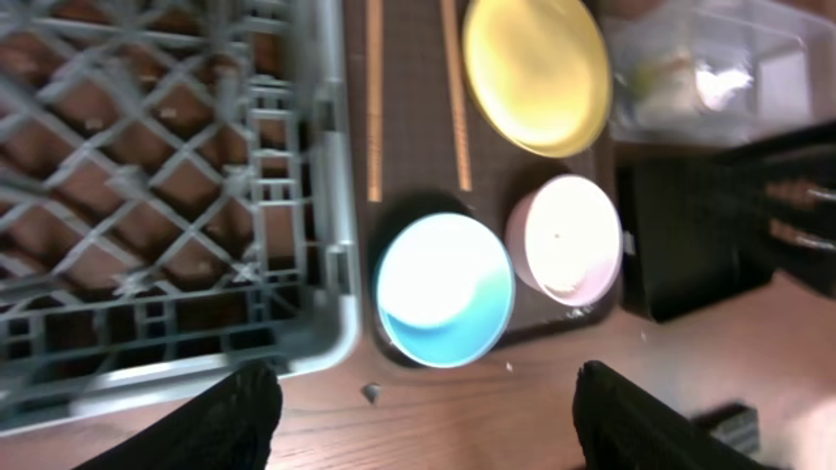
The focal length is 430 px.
**Question:** In end-effector terms, how much left/right and up/down until the tool tip points at the round yellow plate at (x=536, y=52) in mm?
**Answer:** 119 to the right, 50 up

**Question:** Figure out the distance from the fingertips to the brown tray at (x=510, y=170). Measure in mm. Just the number.
**Answer:** 351

**Question:** Which side of the fingers is the light blue bowl at (x=446, y=272) on, and how far over in mm?
**Answer:** 22 to the right

**Question:** Along the direction of approach, how far does the round yellow plate at (x=536, y=52) lie ahead of the tips in mm? Just the number.
**Answer:** 406

**Question:** How far forward along the approach axis does the light blue bowl at (x=446, y=272) sit relative to the gripper's fingertips in mm? Just the number.
**Answer:** 251

